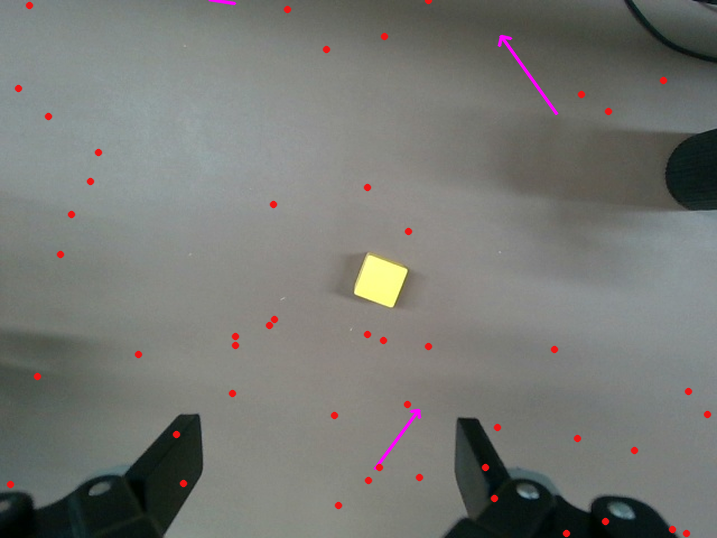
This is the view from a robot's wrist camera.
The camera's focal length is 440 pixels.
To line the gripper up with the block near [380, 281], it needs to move 4 cm right.
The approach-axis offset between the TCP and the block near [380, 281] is 35 cm.
